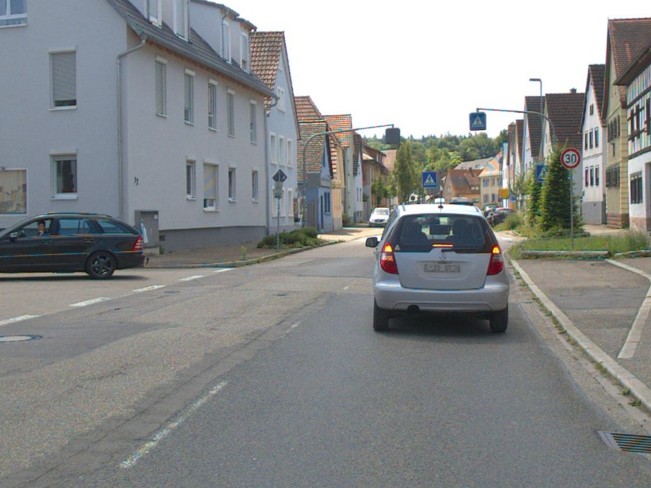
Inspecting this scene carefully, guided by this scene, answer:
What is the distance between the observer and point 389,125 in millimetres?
52734

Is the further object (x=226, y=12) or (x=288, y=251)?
(x=226, y=12)

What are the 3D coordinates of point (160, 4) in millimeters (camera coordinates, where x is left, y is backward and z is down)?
(5583, -31763, -7720)

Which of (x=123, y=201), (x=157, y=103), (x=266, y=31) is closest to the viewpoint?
(x=123, y=201)

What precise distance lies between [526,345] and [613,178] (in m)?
44.8

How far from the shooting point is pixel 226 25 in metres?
39.1

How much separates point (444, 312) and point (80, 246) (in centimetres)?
1154

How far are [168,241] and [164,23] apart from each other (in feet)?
24.4

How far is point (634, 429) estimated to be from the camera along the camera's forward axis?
22.6 ft

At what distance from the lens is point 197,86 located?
3446 centimetres

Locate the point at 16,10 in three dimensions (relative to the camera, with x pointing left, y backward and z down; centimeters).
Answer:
(1112, -3397, -800)

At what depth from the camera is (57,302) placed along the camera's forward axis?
16.1m

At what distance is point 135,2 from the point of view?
3058 centimetres

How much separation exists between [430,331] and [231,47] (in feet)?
101

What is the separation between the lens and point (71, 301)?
16.3m

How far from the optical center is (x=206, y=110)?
3565 centimetres

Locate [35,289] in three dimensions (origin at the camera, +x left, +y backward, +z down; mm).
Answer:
(5590, -18380, 837)

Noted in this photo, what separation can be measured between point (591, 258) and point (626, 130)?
25.8 metres

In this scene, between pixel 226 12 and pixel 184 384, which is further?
pixel 226 12

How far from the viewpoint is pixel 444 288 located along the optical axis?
38.7 feet

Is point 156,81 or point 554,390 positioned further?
point 156,81

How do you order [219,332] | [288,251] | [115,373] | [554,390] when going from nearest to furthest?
1. [554,390]
2. [115,373]
3. [219,332]
4. [288,251]

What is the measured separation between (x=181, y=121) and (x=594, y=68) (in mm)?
39443
